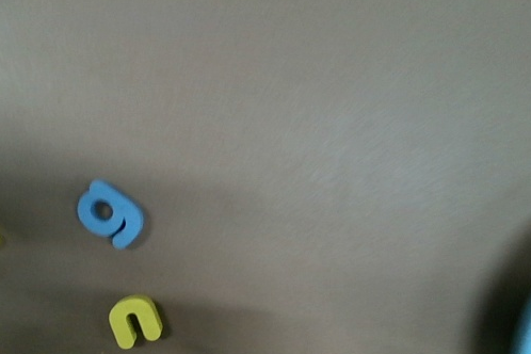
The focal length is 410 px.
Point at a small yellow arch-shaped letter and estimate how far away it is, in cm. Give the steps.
Location: (140, 306)
Edge pixels: (112, 328), (157, 313)
Size in the image = √((157 − 112)² + (328 − 313)²) = 47 px
True size ≈ 2.4 cm
Distance from the camera = focal length × true size ÷ size in the image = 410 × 2.4 ÷ 47 = 20.9 cm
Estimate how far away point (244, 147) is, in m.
0.207
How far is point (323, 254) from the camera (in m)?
0.212
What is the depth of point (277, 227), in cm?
21.1
